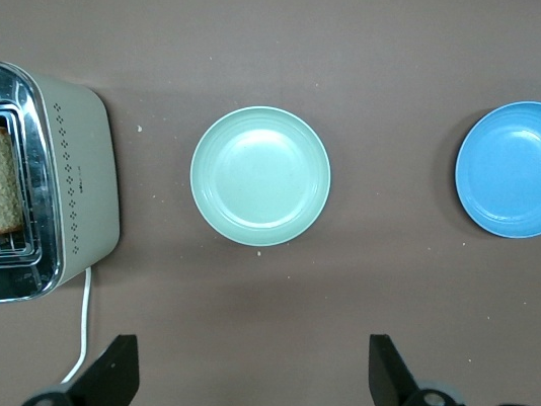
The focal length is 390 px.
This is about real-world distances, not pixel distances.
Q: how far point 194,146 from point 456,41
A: 406 mm
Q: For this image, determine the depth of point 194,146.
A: 572 mm
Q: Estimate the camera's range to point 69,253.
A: 434 mm
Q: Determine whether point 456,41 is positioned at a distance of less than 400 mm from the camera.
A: nope
